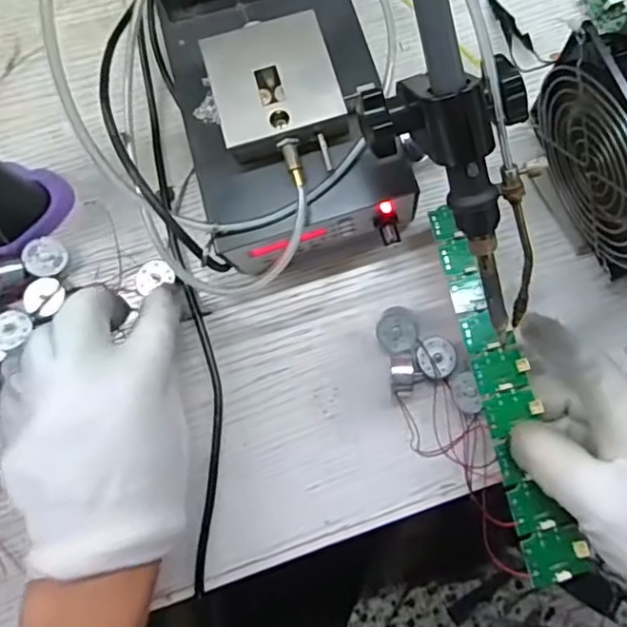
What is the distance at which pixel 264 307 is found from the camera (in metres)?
0.376

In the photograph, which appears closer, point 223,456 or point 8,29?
point 223,456

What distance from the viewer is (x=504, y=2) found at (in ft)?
1.229

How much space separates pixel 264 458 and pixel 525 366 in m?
0.156

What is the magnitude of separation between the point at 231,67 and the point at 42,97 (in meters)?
0.184

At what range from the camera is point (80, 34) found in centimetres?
41.4

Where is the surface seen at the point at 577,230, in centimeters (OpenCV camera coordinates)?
(16.5, -5.2, 34.5)

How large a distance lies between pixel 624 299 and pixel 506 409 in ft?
0.363

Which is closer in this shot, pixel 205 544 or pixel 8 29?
pixel 205 544

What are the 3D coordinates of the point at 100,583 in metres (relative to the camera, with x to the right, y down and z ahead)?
(-0.089, 0.111, 0.305)

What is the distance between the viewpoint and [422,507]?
1.167ft

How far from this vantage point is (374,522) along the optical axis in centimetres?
35.9

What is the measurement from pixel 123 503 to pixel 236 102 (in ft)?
0.629

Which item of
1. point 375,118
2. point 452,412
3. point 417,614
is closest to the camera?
point 375,118

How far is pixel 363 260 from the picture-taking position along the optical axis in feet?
1.208

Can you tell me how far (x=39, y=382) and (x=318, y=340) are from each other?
0.482 ft

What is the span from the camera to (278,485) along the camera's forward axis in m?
0.364

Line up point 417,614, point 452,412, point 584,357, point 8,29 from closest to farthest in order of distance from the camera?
point 584,357, point 452,412, point 8,29, point 417,614

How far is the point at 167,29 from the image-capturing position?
0.326 meters

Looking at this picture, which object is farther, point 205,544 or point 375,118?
point 205,544

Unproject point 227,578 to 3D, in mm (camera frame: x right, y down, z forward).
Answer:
(-40, 133, 361)

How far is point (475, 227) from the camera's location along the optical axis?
0.246 meters

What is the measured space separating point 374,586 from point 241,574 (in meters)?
0.213
